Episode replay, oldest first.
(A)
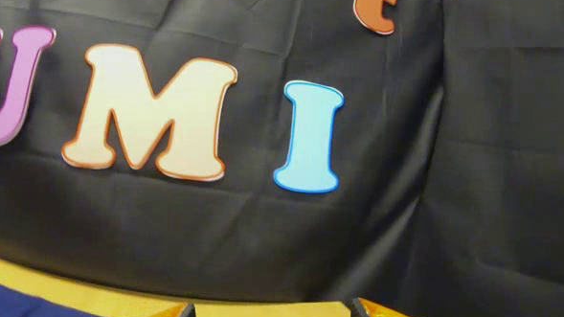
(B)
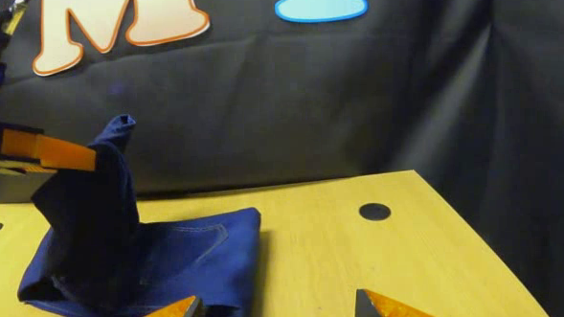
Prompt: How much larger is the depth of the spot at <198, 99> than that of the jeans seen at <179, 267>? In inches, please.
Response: About 7.1 in

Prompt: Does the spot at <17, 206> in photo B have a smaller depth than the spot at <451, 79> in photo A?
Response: Yes

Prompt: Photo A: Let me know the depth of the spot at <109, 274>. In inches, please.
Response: About 20.2 in

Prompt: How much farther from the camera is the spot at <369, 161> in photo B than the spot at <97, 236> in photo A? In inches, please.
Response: 5.5 in

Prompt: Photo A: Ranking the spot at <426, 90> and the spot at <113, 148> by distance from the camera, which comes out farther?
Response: The spot at <426, 90>

